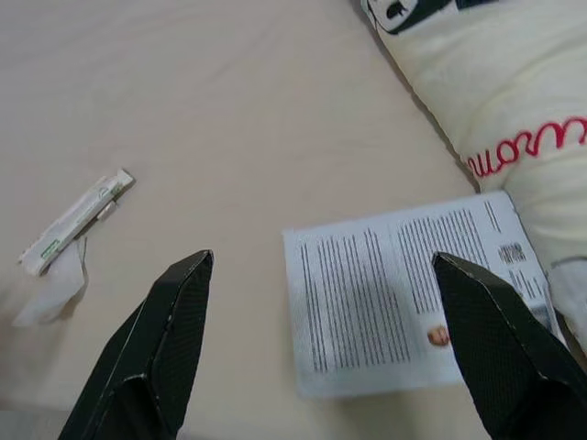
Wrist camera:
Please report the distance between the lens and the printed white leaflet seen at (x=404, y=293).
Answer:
30.7 centimeters
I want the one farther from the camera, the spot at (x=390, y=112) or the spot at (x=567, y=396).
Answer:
The spot at (x=390, y=112)
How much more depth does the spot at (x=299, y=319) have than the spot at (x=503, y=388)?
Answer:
23.9 centimeters
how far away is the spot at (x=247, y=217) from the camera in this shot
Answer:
38.4 centimeters
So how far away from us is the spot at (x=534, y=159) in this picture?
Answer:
28.5 centimeters
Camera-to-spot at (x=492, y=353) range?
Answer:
7.9 centimeters
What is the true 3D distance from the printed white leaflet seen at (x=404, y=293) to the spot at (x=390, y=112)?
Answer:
20.2 centimeters
